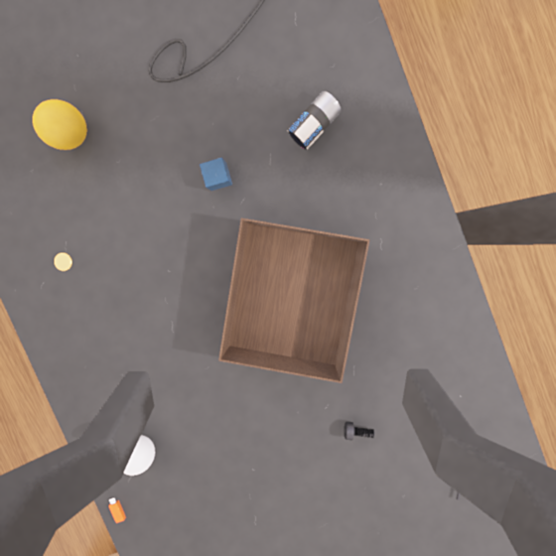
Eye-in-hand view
From the viewpoint of this photo, the ball at pixel [60, 124] is 0.41 meters away.
Of the plug at pixel [116, 510] and the cube at pixel [215, 174], the one with the larger depth is the plug.
Looking through the camera, the surface at [71, 135] is about 0.43 meters away.
The depth of the surface at [395, 80] is 0.44 meters.
From where the picture was taken, the surface at [306, 220] is about 0.46 meters away.
The camera depth at the bolt at pixel [356, 431] is 0.47 meters.
